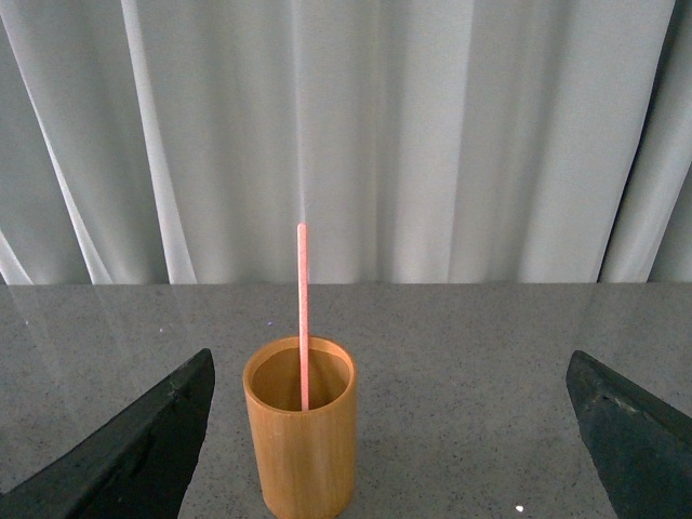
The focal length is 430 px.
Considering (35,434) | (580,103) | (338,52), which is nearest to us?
(35,434)

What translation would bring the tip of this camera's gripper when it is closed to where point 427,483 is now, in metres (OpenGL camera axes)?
(0.063, -0.168, -0.272)

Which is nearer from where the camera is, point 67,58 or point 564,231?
point 67,58

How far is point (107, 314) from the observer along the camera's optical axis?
598mm

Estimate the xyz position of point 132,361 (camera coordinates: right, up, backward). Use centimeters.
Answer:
(-25.6, -11.6, -51.3)

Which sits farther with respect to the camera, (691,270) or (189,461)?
(691,270)

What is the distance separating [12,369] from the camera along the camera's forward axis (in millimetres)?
505

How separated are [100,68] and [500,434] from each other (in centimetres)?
62.0

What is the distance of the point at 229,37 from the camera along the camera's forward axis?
51.0 cm

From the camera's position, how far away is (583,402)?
0.094 meters

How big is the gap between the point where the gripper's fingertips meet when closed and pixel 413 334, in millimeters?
464

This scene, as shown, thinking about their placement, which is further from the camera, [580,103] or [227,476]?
[580,103]

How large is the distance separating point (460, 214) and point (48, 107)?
0.533 metres

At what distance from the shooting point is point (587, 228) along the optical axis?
61.7cm

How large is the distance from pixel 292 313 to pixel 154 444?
0.524 metres

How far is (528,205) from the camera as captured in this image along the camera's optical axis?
0.616m

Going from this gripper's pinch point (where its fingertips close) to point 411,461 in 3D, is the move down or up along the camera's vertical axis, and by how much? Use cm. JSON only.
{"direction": "down", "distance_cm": 15.7}

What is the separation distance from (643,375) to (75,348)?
2.238 feet

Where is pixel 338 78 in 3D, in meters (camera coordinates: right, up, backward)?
(-0.008, 0.221, -0.508)

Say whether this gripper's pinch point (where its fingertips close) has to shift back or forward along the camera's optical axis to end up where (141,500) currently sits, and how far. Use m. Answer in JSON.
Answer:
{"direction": "back", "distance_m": 0.029}

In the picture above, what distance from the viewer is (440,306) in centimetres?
60.5

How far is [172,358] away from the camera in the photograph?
518mm

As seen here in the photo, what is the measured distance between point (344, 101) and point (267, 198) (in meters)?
0.183

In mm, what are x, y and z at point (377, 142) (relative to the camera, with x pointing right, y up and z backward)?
(42, 164, -574)

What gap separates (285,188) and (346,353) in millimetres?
346

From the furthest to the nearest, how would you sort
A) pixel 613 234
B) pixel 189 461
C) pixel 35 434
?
pixel 613 234 → pixel 35 434 → pixel 189 461

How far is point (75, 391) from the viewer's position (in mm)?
473
